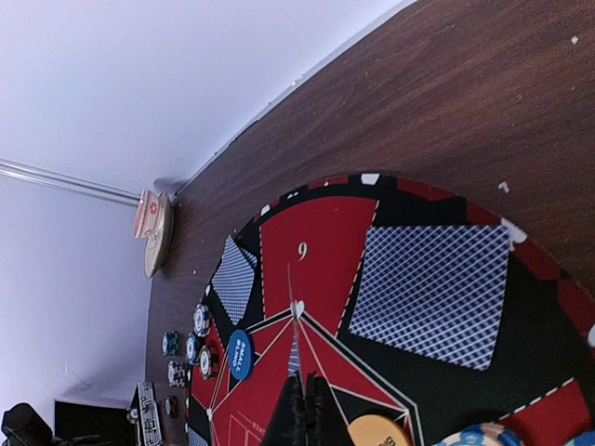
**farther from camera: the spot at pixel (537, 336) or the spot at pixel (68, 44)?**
It's the spot at pixel (68, 44).

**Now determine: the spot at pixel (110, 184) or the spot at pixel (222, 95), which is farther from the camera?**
Probably the spot at pixel (110, 184).

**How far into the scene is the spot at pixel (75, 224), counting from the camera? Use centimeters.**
Maybe 67.3 cm.

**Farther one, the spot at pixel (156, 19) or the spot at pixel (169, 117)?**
I'd go with the spot at pixel (169, 117).

